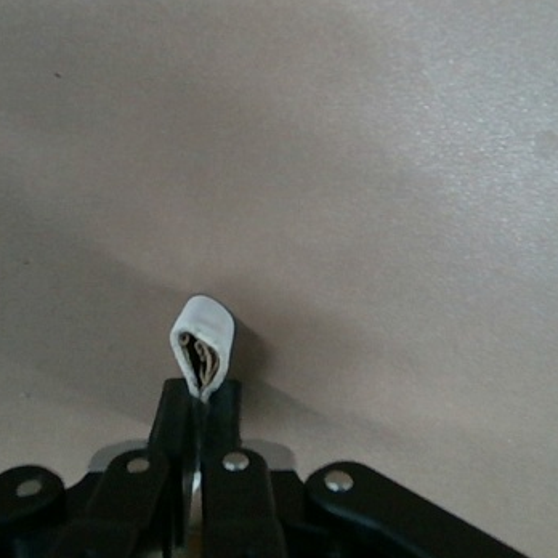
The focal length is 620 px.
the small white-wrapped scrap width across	1.5 cm
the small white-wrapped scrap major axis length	2.4 cm
